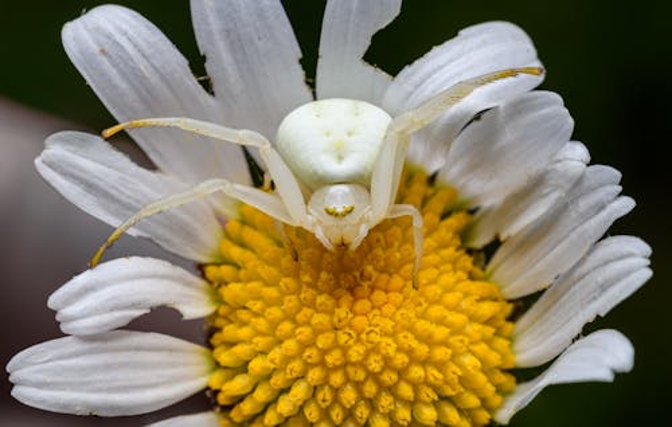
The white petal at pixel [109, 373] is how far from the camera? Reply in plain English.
I'd say 0.074 m.
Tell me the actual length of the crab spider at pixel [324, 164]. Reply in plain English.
It measures roughly 0.022 m.
